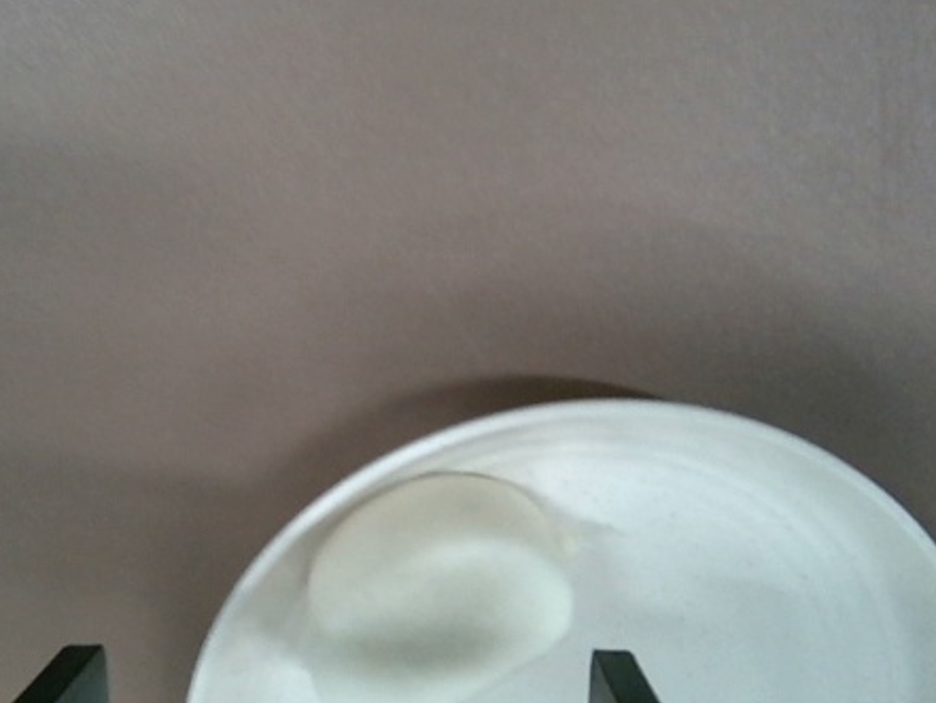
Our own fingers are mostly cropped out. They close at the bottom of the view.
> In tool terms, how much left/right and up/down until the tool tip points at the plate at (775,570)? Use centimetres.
Right: 10.6 centimeters / up: 1.2 centimeters
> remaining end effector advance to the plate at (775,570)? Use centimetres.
About 4.4 centimeters
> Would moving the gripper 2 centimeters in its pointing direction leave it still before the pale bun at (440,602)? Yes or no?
Yes
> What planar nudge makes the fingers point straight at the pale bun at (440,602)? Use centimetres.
Right: 2.0 centimeters / up: 0.8 centimeters
